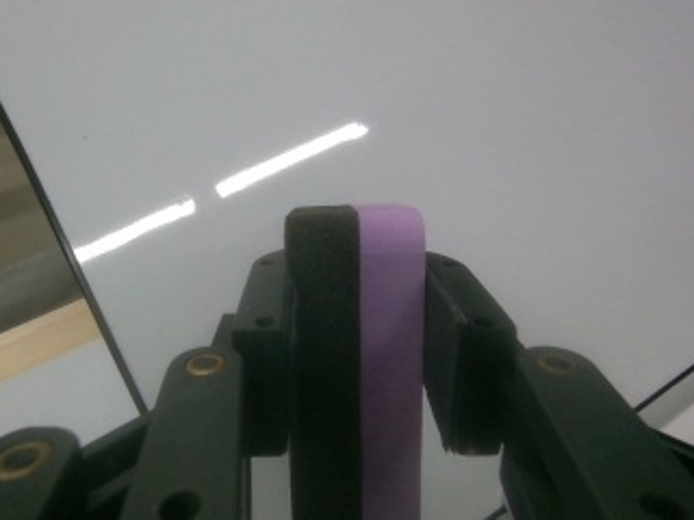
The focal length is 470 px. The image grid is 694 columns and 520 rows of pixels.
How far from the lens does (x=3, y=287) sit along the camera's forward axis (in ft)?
5.506

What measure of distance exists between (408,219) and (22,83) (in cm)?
16.9

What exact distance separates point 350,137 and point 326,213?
12.9 cm

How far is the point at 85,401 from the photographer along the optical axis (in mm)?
312

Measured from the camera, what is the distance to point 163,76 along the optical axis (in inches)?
7.48

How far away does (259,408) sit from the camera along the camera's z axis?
2.96 inches

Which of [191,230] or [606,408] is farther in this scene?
[191,230]

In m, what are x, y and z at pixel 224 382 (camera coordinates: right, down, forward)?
(-0.018, 0.018, 0.066)

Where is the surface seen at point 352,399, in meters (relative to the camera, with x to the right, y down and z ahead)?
(0.001, 0.028, 0.093)

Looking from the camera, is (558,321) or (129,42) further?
(558,321)

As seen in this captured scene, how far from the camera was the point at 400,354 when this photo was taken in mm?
95

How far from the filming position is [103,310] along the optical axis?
171 millimetres

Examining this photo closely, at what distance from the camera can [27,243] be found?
123.2 cm

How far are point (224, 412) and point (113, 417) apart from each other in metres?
0.290

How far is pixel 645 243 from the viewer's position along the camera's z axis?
0.855 feet

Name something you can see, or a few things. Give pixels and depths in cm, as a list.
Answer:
- board [456, 120]: 23.4 cm

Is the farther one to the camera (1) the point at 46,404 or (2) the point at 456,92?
(1) the point at 46,404

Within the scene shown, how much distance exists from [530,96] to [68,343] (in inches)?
15.44
